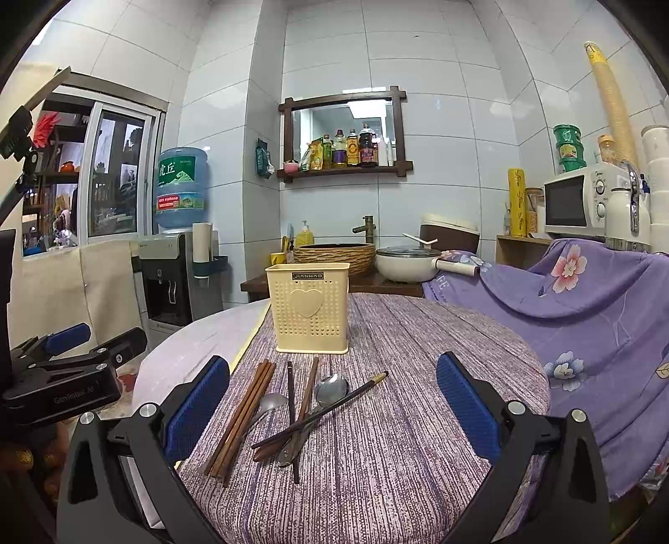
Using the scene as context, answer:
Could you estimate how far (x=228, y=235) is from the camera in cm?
117.2

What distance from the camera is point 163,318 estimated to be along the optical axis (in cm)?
103.7

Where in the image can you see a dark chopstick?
(291,415)

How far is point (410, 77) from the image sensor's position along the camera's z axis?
1.154m

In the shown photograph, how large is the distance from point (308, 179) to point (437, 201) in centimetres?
75.4

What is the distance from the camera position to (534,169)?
965 millimetres

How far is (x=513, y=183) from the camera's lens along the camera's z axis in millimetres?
1011

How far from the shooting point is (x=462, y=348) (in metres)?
0.430

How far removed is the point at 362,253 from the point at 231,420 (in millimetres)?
909

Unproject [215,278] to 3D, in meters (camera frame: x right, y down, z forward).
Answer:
(-0.585, -0.020, 1.181)

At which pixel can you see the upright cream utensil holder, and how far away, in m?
(309, 306), 0.436 m

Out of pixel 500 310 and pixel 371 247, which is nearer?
pixel 500 310

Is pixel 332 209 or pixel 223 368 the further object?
pixel 332 209

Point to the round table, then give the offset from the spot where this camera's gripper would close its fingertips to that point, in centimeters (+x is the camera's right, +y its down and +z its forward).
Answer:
[419,481], offset (7.6, 14.4, 4.3)

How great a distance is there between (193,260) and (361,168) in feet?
3.118

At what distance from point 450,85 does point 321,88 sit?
815 millimetres

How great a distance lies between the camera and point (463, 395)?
0.081 metres

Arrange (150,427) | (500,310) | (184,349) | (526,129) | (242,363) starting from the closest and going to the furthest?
(150,427), (242,363), (184,349), (500,310), (526,129)

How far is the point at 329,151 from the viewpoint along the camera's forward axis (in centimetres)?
130.7

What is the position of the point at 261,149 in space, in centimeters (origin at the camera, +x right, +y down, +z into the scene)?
(-37.5, -68.7, 117.2)

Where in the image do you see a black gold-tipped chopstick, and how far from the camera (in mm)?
(323,411), 264 mm
